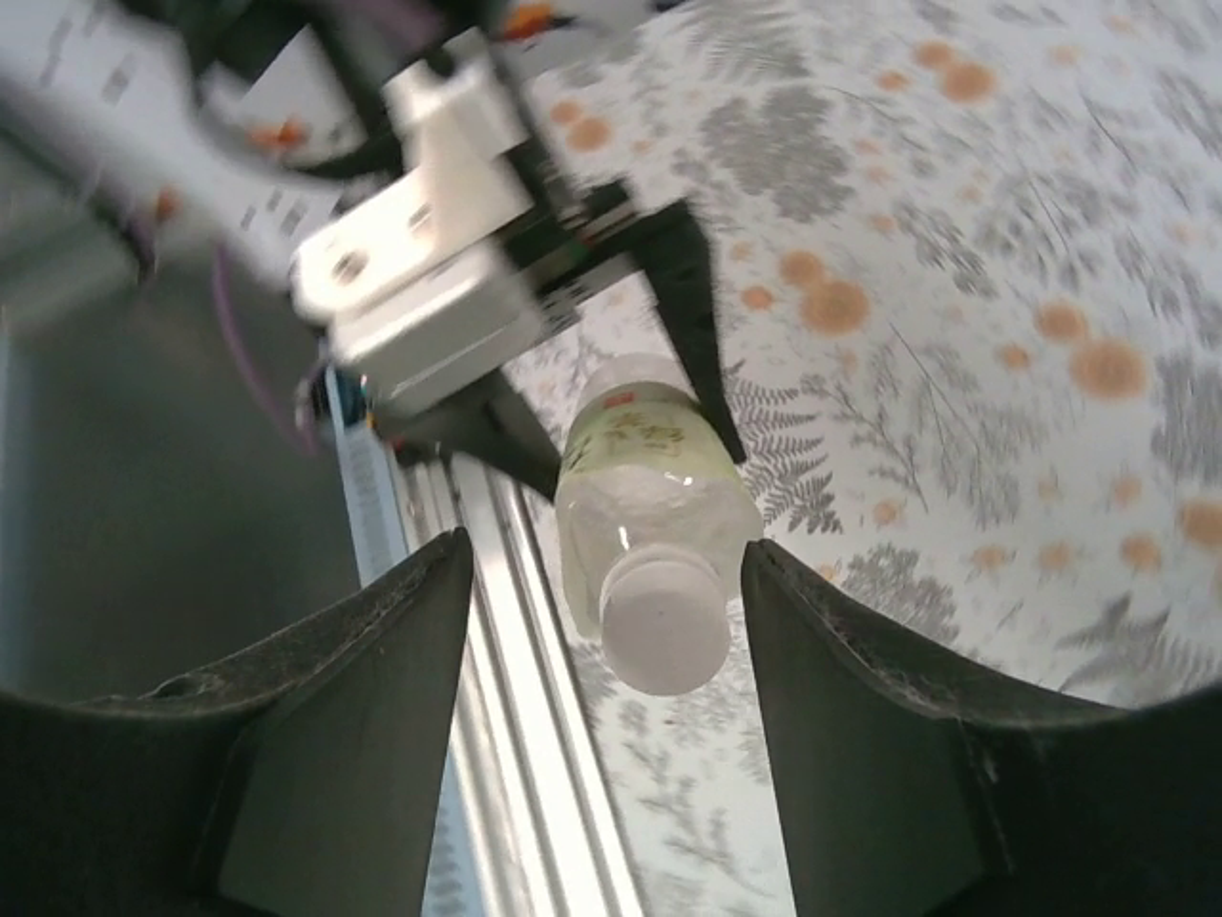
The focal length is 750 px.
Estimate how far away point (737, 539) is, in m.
0.207
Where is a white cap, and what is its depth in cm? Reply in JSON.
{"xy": [659, 627], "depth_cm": 17.0}
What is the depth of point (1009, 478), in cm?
45.3
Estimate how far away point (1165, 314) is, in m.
0.466
